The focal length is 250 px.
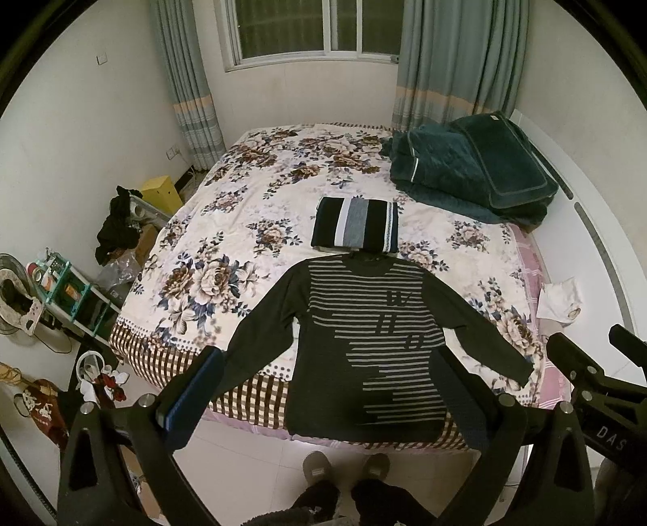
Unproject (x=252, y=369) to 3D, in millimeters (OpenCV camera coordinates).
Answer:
(-216, 273, 656)

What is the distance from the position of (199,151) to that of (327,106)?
122.2 cm

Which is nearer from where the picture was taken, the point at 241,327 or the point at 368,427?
the point at 368,427

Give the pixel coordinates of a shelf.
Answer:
(69, 295)

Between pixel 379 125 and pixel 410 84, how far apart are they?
1.400ft

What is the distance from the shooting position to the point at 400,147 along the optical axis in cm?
111.3

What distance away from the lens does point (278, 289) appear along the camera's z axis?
794 millimetres

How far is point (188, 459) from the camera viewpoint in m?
1.02

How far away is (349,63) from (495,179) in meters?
1.24

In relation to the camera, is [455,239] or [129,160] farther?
[129,160]

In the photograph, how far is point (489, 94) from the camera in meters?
1.11

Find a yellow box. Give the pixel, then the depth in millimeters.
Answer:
[162,194], 1494 millimeters

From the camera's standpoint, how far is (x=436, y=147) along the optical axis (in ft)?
3.28

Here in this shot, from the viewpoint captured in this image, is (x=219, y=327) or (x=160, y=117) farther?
(x=160, y=117)

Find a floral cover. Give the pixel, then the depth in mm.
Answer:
[251,211], 1038 mm

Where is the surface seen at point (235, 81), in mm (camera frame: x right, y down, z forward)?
(-731, -1520, 1433)

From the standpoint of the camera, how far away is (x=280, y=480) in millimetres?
1040

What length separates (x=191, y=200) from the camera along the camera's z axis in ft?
3.67

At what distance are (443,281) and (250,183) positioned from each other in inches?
39.01

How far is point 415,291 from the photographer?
80.4 cm
